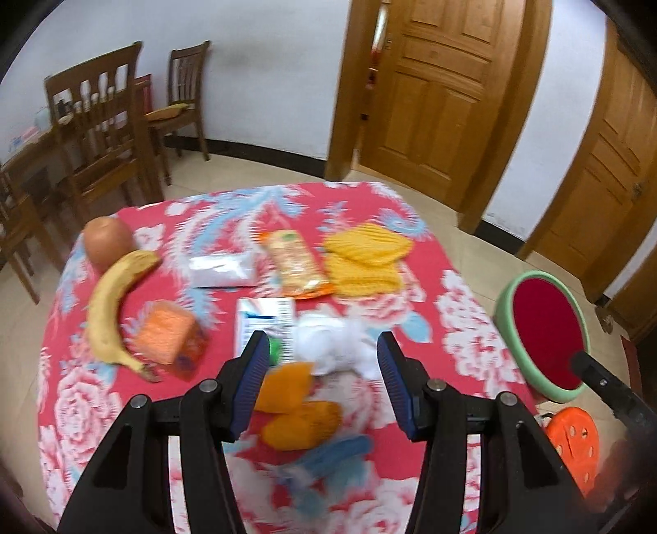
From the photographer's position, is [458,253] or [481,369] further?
[458,253]

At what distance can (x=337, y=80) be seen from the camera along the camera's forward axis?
1047 mm

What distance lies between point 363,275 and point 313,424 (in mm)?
154

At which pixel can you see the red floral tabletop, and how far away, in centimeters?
[464, 328], 25.3 centimeters

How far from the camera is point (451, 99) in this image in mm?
1073

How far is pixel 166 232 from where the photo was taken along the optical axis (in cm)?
29.7

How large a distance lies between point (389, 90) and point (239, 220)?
4.941 ft

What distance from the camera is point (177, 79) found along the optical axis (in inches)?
44.88

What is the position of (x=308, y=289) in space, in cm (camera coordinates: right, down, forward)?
(-1.8, 1.6, 24.9)

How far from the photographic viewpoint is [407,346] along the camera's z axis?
0.233 meters

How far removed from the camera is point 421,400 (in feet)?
0.230

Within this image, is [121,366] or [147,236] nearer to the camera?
[121,366]

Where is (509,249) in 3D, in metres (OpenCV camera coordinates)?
(1.143, -0.149, 1.276)

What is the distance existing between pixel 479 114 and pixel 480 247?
0.788 metres

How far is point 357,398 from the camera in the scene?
195mm

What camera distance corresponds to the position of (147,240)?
0.928ft

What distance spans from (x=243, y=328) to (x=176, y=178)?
1.687 metres

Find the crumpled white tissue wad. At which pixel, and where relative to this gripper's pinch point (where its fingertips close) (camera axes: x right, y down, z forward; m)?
(332,343), offset (0.005, 0.017, 0.051)
